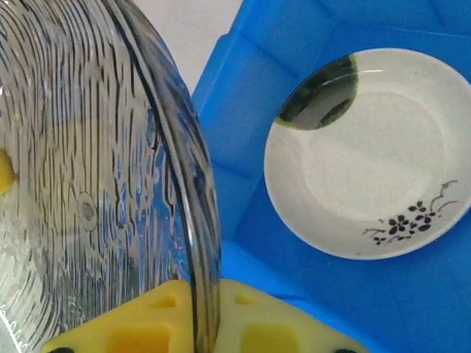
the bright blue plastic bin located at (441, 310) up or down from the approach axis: down
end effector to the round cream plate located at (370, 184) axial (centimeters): 17.7
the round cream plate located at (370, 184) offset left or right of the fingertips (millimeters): 118 right
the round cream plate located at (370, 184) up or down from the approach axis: down
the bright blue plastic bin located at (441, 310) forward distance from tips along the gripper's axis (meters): 0.107
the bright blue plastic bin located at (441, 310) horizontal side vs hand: right
